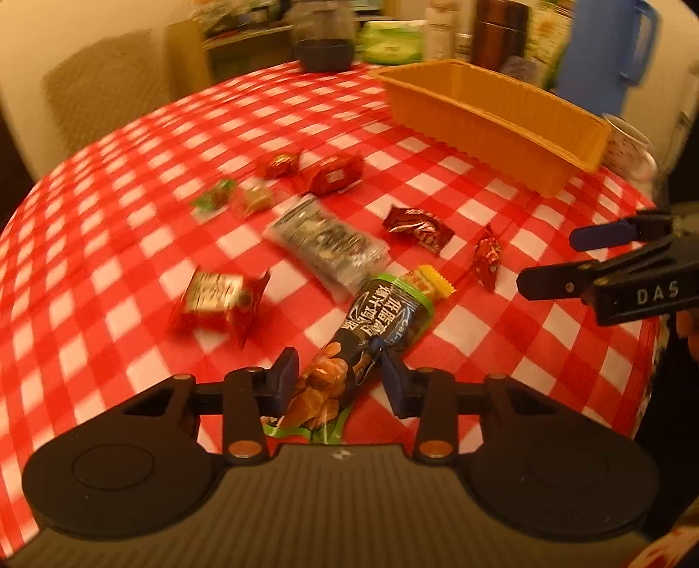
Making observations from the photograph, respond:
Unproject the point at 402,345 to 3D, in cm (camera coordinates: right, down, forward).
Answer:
(3.4, 3.8, 17.4)

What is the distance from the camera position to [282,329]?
19.4 centimetres

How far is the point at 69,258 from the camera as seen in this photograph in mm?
242

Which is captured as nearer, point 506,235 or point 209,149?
point 506,235

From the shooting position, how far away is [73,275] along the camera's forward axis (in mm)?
226

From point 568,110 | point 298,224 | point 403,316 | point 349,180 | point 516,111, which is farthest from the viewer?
point 516,111

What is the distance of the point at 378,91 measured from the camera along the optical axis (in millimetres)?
454

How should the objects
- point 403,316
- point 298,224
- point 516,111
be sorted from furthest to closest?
point 516,111, point 298,224, point 403,316

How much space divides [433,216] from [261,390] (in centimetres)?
19.1

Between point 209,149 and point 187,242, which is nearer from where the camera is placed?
point 187,242

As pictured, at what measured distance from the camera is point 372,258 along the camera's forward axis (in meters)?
0.206

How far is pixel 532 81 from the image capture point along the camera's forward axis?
53.7 centimetres

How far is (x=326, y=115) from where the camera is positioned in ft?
1.279

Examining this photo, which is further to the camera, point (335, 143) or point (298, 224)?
point (335, 143)

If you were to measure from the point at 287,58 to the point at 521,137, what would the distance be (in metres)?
1.439

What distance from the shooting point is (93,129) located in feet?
2.528

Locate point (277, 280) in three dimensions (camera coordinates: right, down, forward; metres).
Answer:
(-0.042, 0.003, 0.219)

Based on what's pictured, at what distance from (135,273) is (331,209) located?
0.171m

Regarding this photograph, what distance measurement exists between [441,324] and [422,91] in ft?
0.781

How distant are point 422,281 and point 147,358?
0.184 metres

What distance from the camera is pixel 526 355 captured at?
174 mm

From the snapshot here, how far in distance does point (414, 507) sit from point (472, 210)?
25.8 centimetres

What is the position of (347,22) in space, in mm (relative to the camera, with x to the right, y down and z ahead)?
(13, -473, 474)
